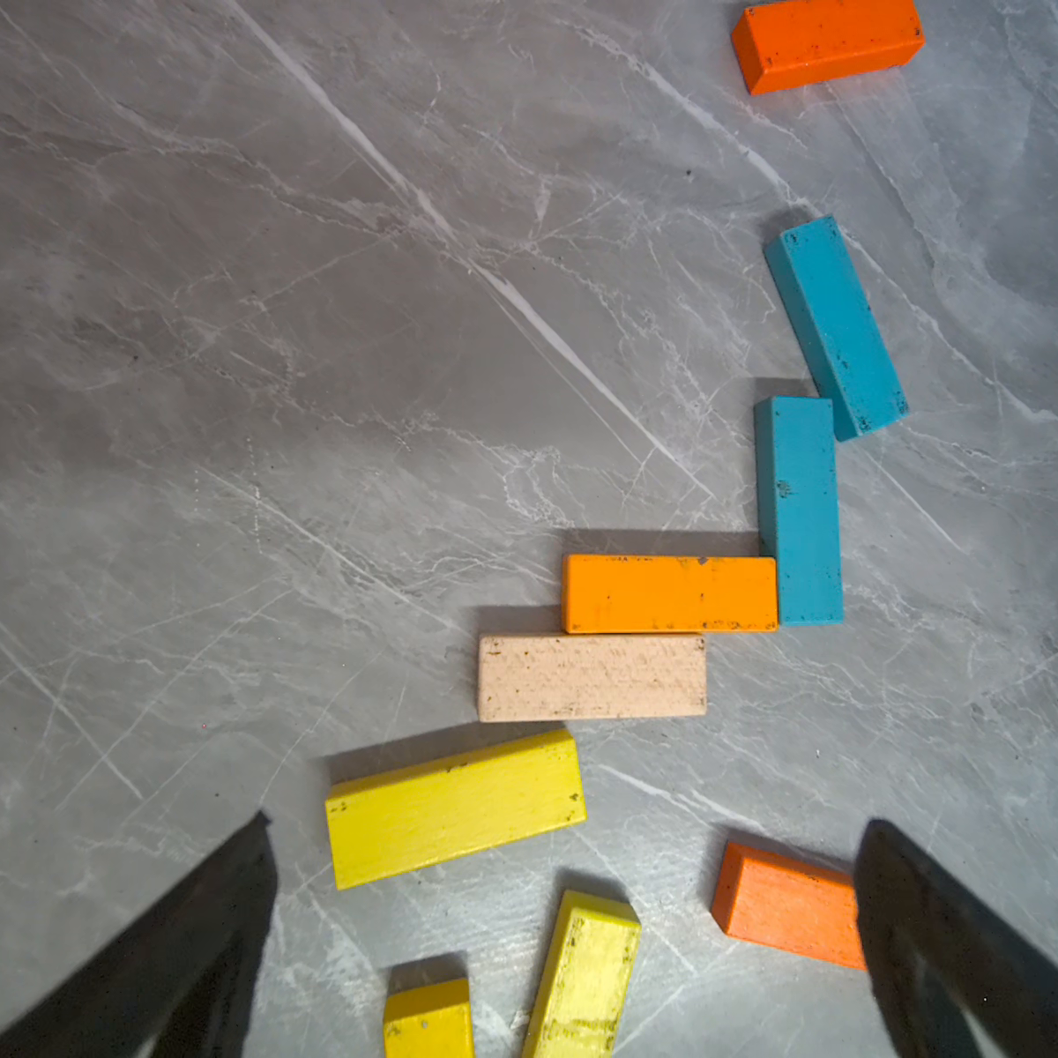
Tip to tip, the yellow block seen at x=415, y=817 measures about 3in.
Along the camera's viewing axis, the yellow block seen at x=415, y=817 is 8in out.
